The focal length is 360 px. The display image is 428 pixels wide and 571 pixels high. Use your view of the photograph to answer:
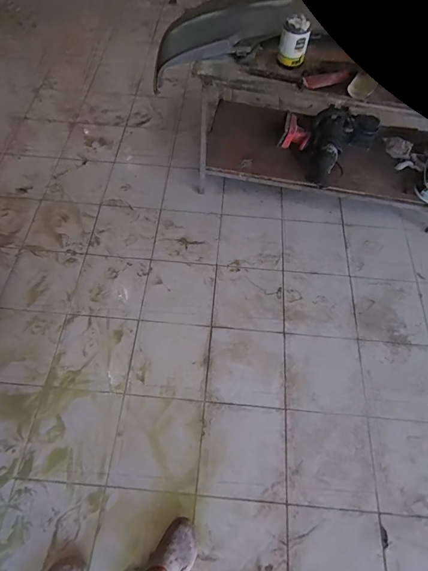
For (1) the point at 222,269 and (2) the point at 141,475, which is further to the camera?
(1) the point at 222,269

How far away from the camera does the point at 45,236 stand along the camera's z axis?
170.6 cm

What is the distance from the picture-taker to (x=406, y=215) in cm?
192.0

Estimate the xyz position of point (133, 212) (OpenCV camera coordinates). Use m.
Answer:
(-0.407, -0.370, 1.811)

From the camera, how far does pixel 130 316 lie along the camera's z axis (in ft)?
4.93

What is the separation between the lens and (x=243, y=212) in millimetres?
1855

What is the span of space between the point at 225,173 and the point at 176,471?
1.35 metres

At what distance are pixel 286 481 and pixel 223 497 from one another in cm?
22.0

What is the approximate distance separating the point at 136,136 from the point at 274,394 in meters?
1.65

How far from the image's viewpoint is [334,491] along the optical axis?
1204 millimetres

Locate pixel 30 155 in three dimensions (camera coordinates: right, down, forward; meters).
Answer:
(-1.006, -0.714, 1.952)

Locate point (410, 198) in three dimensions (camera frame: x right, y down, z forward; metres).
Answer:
(0.968, -0.427, 1.758)

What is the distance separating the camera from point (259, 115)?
1910 millimetres

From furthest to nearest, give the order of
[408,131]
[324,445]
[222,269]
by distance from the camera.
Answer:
[408,131]
[222,269]
[324,445]

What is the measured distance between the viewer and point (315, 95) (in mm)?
1372

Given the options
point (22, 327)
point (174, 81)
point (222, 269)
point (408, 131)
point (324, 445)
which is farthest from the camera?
point (174, 81)

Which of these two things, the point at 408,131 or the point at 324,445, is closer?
the point at 324,445

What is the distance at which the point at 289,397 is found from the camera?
1.36 metres

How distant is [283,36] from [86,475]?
173.8cm

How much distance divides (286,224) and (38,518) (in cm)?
157.5

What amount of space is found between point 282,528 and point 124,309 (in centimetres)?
98.1

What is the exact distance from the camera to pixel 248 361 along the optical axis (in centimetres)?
142.3

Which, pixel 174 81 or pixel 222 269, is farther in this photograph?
pixel 174 81
